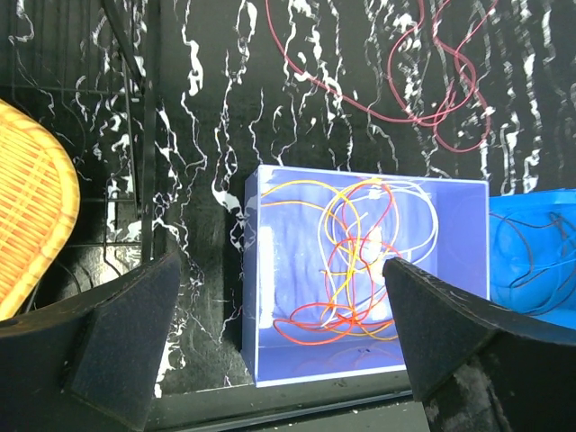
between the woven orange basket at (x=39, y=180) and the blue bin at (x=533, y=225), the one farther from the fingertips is the blue bin.
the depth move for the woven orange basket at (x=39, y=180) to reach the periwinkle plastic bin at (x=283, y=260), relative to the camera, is farther
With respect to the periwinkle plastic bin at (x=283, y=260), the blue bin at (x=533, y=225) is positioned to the right in the frame.
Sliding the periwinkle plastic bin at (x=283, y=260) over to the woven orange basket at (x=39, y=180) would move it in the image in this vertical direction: up.
